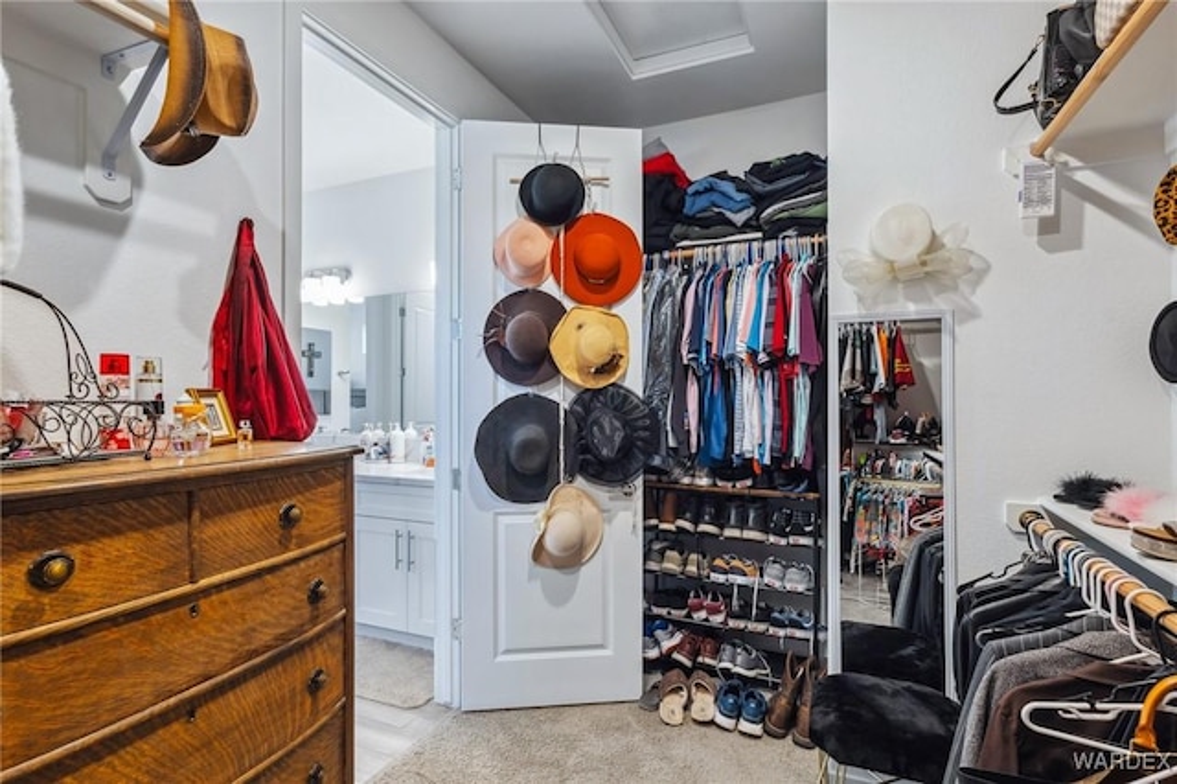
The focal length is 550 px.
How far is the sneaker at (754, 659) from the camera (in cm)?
238.3
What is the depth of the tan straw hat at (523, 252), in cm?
226.4
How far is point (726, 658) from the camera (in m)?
2.418
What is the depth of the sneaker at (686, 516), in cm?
260.2
